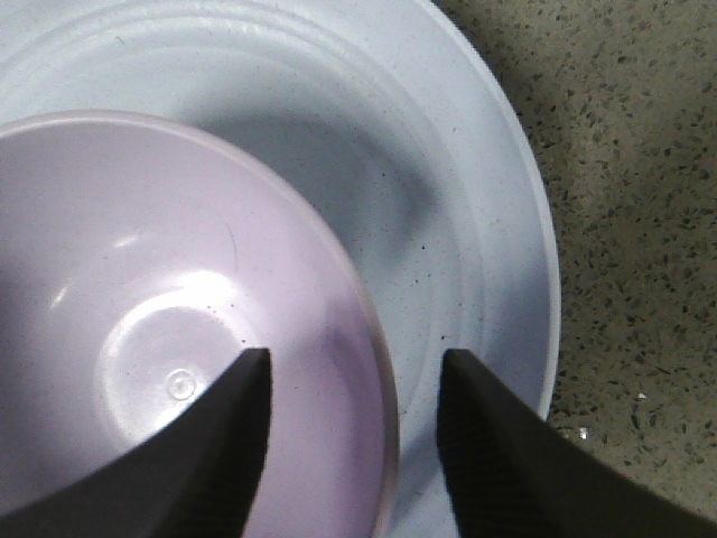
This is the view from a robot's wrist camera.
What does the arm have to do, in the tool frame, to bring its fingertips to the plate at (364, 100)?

right: 0.3 centimetres, up: 5.3 centimetres and forward: 7.4 centimetres

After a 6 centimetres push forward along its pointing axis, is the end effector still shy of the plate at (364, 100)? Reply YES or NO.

YES

